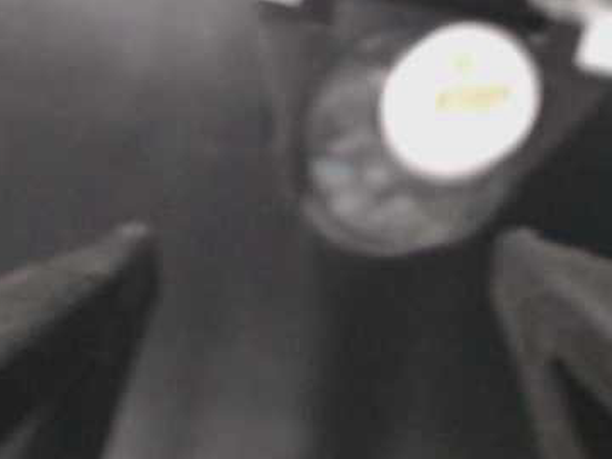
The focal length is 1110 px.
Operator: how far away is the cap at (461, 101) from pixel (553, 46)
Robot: 11.2cm
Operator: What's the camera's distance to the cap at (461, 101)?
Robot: 25.2cm
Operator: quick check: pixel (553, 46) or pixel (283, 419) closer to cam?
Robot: pixel (553, 46)
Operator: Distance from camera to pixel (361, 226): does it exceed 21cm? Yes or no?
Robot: yes
